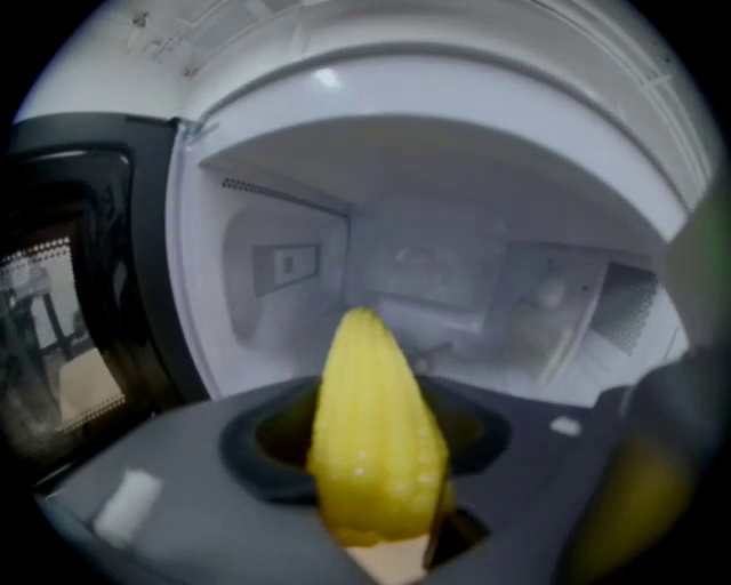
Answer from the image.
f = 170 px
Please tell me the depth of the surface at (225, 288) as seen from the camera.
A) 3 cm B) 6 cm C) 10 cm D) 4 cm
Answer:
C) 10 cm
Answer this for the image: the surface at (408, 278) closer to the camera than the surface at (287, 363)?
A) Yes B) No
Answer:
B) No
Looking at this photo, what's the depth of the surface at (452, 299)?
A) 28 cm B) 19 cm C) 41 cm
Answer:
A) 28 cm
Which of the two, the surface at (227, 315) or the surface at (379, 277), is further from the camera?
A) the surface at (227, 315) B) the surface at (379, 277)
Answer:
B) the surface at (379, 277)
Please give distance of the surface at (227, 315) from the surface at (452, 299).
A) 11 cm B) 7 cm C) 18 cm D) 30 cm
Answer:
D) 30 cm
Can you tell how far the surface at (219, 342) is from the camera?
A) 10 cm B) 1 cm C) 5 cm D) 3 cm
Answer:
A) 10 cm
